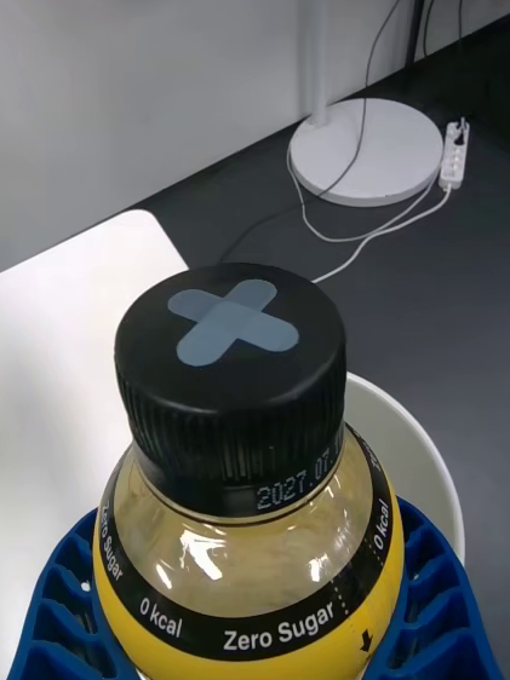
depth of the power strip at (454, 157)
Roughly is fine.
Answer:
I'd say 1.7 metres.
Identify the one closer to the camera: pixel (474, 70) or pixel (494, 240).
Answer:
It looks like pixel (494, 240) is nearer.
Which is nearer to the camera, would you say: pixel (486, 507) or pixel (316, 165)?
Answer:
Closer: pixel (486, 507)
Which is closer to where the photo was taken from, pixel (275, 65) or pixel (96, 3)?
Answer:
Pretty sure it's pixel (96, 3).
What's the distance to pixel (240, 237) from the camera position? Roughly is fine.
Answer:
It's about 1.7 metres away.
